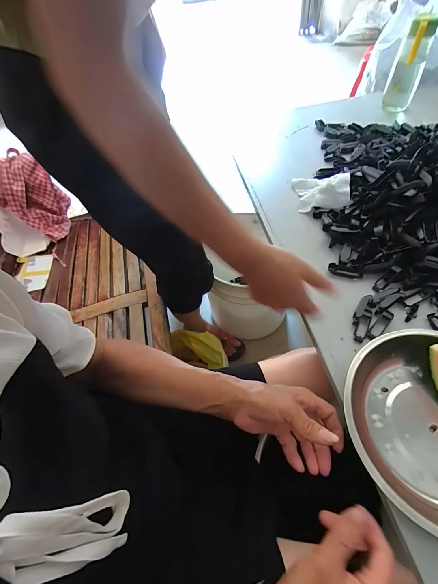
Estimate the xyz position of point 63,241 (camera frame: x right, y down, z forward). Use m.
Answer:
(-0.590, -0.191, 1.077)

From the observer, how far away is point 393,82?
2.524 feet

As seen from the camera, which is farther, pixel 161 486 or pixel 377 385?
pixel 161 486

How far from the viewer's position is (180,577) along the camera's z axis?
33.3 cm

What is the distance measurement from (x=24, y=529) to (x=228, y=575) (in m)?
0.30

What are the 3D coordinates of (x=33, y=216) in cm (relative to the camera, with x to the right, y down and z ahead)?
(-68.4, -27.8, 105.1)

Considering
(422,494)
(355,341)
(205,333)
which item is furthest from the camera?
(205,333)

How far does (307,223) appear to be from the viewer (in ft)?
1.87

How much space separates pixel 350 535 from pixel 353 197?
1.622ft

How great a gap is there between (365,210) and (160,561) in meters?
0.60

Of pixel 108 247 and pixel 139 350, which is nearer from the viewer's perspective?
pixel 139 350

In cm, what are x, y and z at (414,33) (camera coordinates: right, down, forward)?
(48.3, -64.0, 65.5)

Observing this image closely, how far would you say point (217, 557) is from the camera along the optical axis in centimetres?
34.6

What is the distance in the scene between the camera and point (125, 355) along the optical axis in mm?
369

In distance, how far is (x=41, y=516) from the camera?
0.550 ft

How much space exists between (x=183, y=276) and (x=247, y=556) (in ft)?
1.63

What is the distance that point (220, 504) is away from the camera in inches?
15.13

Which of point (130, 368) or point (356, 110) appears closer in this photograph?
point (130, 368)

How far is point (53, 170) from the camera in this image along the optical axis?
1.640ft

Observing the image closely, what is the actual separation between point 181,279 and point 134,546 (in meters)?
0.47

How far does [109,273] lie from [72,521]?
0.82m

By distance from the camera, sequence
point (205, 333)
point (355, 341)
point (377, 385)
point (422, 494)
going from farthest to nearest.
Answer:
point (205, 333)
point (355, 341)
point (377, 385)
point (422, 494)

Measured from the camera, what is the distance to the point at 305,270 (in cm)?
29.8
